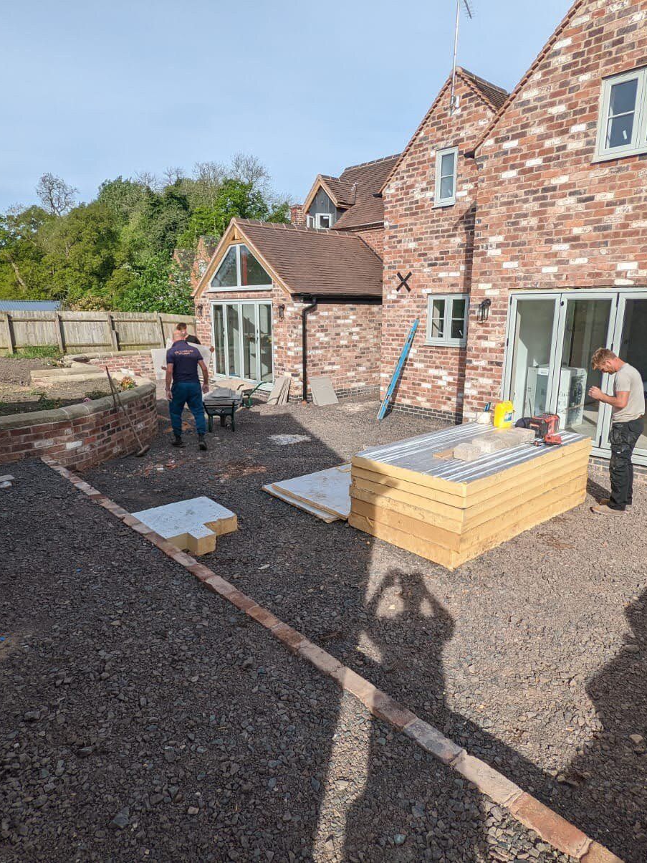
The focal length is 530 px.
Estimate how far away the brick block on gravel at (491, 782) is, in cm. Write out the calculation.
Opposite edges: (457, 757), (516, 799)
True size ≈ 34.4 cm
Apparent size = sqrt((516 - 457)^2 + (799 - 757)^2) = 72 px
Depth = focal length * true size / apparent size = 530 * 34.4 / 72 = 253.2 cm
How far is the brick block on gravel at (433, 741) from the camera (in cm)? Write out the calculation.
Opposite edges: (408, 723), (456, 758)
True size ≈ 30.6 cm
Apparent size = sqrt((456 - 408)^2 + (758 - 723)^2) = 59 px
Depth = focal length * true size / apparent size = 530 * 30.6 / 59 = 274.9 cm
